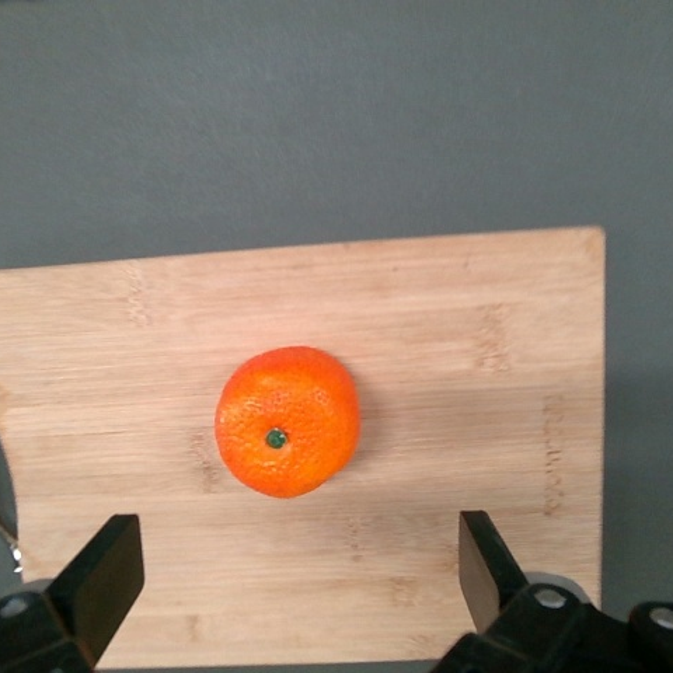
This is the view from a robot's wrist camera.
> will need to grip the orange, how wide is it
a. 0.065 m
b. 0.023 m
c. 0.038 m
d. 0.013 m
a
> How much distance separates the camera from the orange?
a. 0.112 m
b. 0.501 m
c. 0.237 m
c
